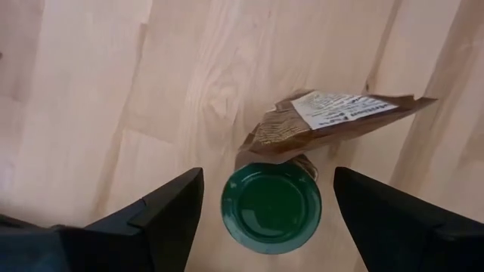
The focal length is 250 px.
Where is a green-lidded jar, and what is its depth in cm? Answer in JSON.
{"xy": [271, 196], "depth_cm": 10.0}
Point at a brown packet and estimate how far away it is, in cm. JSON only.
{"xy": [283, 137], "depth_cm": 10.5}
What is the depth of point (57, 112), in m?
0.215
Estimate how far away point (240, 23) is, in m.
0.197
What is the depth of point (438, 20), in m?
0.188
